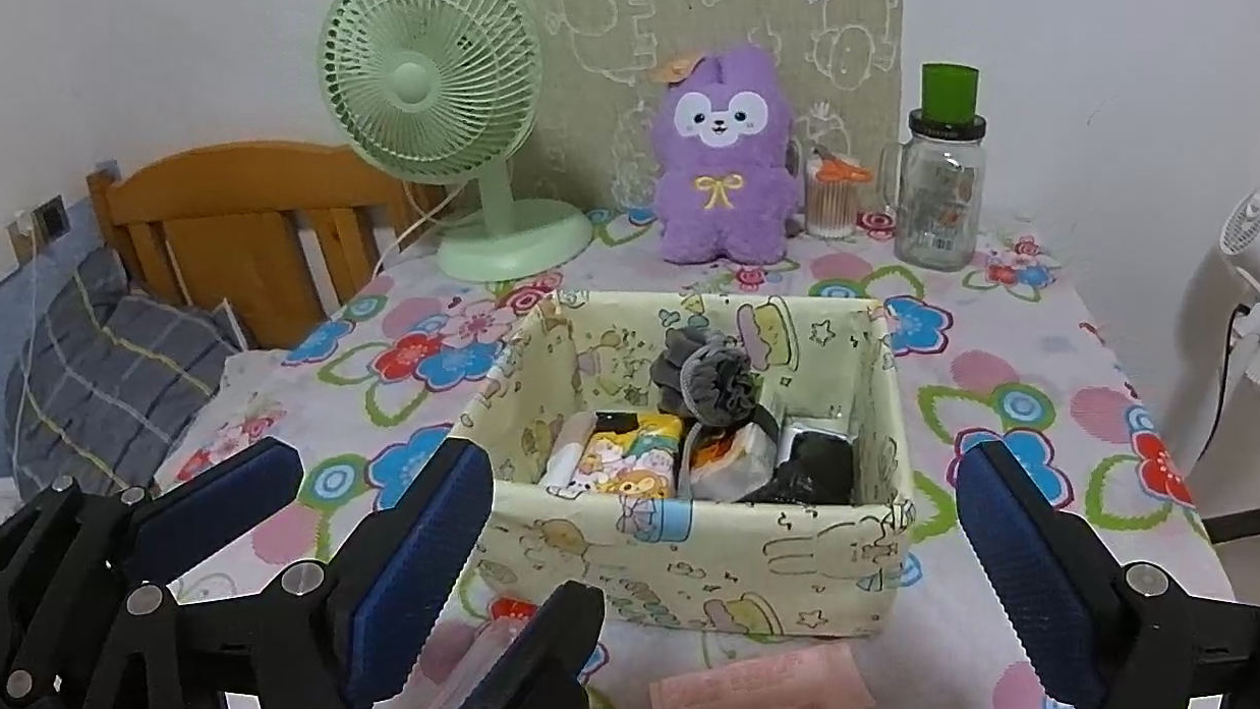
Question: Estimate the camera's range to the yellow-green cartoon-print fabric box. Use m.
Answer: Around 0.230m.

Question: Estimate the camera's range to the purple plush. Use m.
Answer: Around 0.571m.

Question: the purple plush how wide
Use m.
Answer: About 0.126m, judging by the image.

